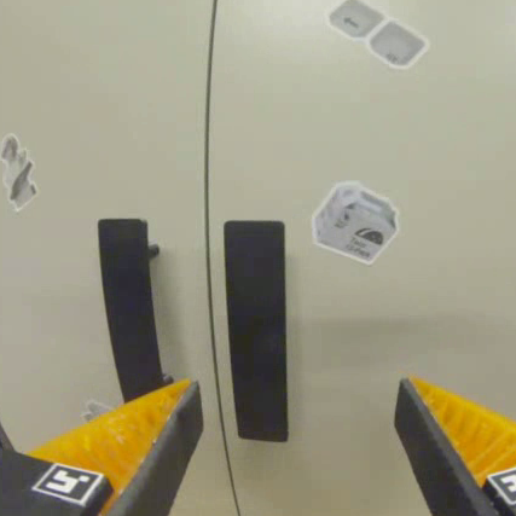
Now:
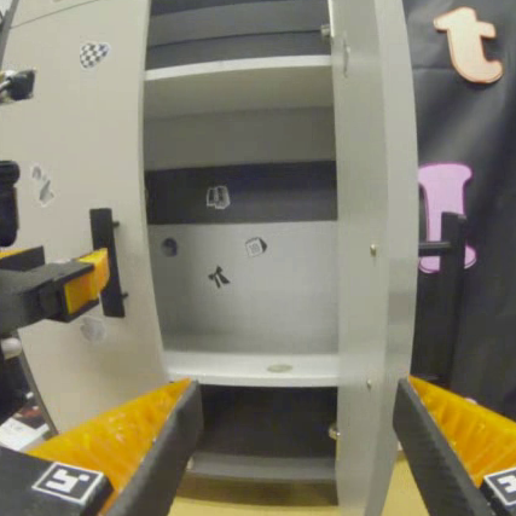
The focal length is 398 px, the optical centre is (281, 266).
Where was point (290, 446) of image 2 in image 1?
hidden
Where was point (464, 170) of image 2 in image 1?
out of view
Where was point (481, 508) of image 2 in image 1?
on the gripper
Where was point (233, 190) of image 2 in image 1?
hidden
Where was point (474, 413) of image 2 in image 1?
on the gripper
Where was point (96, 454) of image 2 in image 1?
on the gripper
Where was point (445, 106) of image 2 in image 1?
out of view
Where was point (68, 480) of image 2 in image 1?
on the gripper
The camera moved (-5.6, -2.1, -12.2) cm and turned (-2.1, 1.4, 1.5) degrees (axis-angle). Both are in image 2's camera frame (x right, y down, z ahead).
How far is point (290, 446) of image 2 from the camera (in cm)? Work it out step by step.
Same point in image 1: hidden, so can't triangulate
Depth by eye ~ 65.9 cm
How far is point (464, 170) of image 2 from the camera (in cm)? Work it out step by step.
Same point in image 1: out of view, so can't triangulate
Depth by eye ~ 79.4 cm
